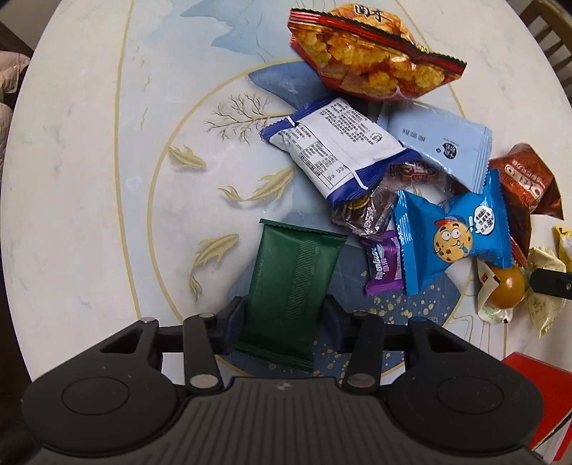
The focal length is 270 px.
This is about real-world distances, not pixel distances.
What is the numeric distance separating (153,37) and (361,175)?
232mm

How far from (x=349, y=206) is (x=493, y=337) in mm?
182

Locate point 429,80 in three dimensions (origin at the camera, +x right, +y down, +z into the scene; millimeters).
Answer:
(87, -95, 122)

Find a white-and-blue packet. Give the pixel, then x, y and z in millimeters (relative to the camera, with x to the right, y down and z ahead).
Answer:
(340, 147), at (33, -54, 148)

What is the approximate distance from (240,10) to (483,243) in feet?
0.911

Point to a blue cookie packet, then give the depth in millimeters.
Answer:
(454, 236), 139 millimeters

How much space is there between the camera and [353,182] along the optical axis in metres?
0.140

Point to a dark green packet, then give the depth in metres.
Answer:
(291, 283), 0.149 metres

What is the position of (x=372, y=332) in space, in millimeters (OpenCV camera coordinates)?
(31, 33, 87)

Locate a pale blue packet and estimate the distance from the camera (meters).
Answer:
(440, 143), 0.147 meters

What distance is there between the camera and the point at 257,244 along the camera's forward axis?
17.2 cm

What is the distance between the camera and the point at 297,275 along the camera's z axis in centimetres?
14.9

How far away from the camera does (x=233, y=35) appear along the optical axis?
180 mm

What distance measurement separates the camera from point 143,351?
69mm

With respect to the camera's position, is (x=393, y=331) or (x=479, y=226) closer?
(x=393, y=331)

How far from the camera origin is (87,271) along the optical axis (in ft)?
0.557

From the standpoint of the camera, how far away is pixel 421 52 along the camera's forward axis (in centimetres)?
11.0

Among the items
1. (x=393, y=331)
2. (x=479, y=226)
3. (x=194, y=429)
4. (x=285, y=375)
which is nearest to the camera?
(x=194, y=429)

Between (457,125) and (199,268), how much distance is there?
0.206m

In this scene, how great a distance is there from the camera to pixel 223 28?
7.09 inches

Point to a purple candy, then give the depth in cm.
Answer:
[383, 263], 16.1 cm

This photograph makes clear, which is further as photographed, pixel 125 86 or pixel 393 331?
pixel 125 86
